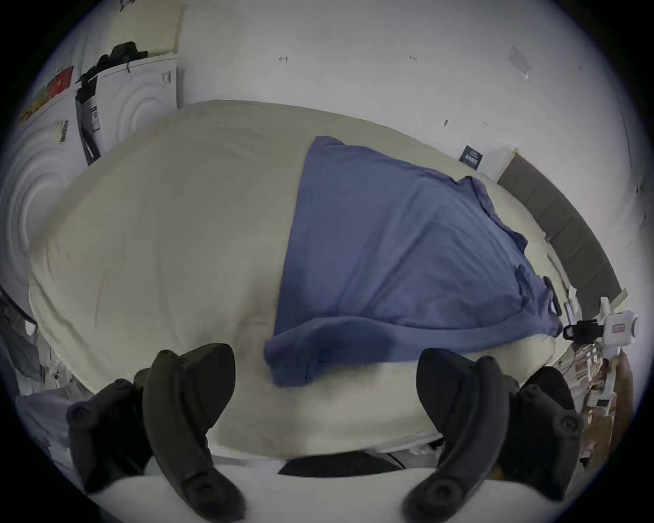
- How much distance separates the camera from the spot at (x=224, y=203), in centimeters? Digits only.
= 21.9
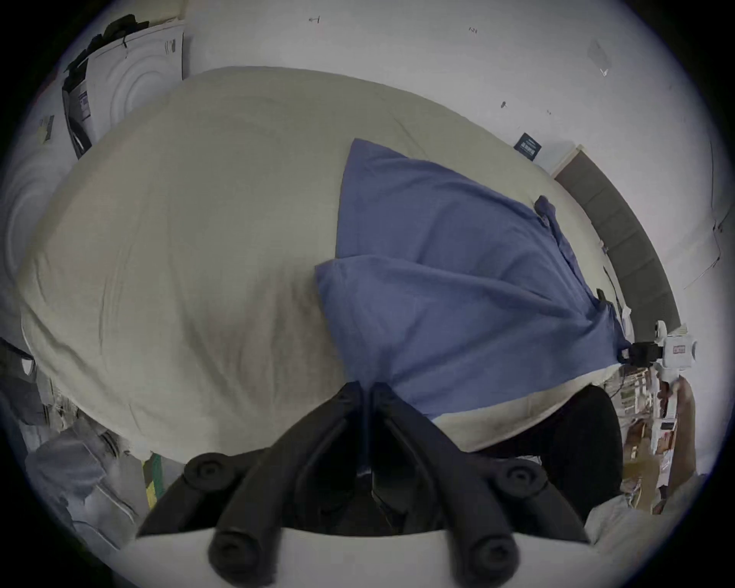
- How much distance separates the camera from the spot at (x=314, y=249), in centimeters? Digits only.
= 18.1
